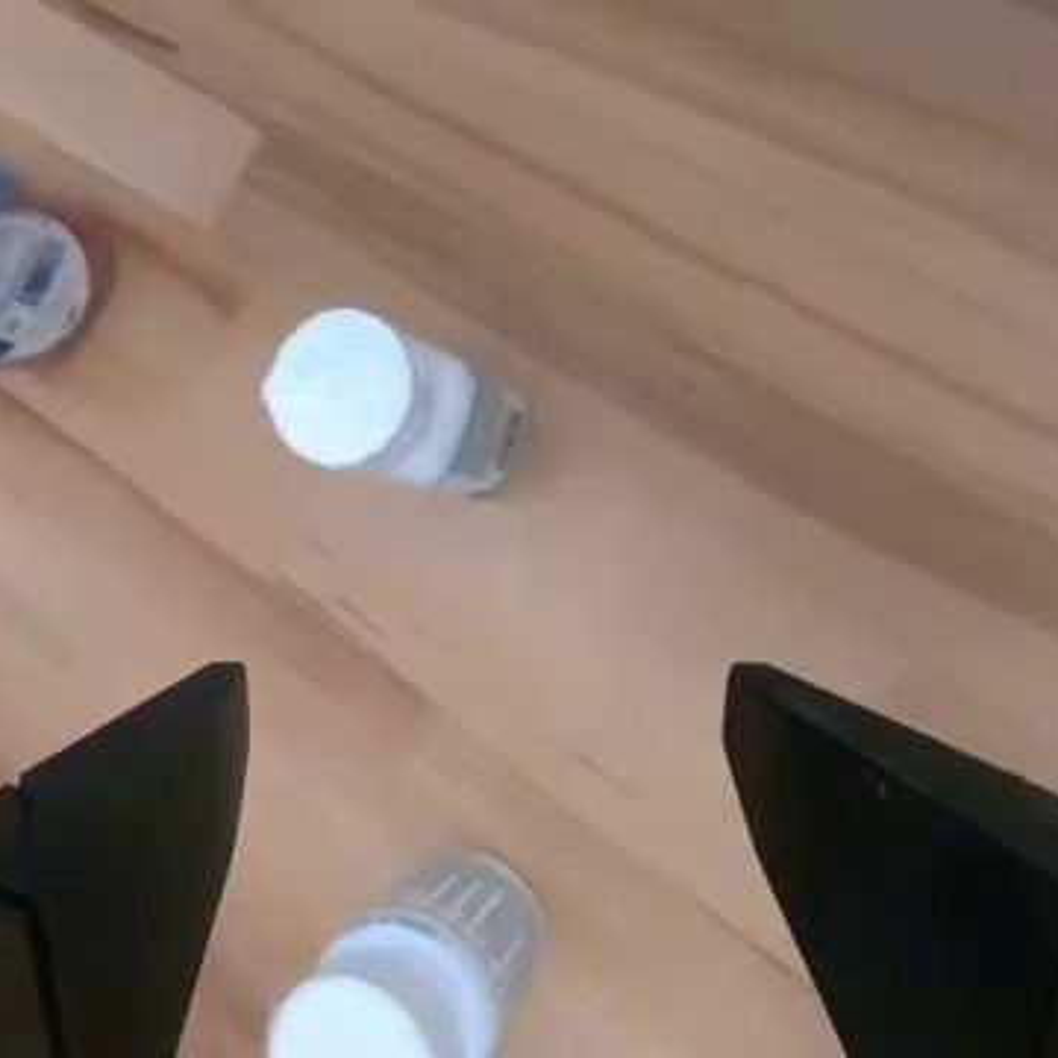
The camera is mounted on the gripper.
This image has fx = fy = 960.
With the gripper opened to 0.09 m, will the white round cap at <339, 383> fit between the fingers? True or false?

true

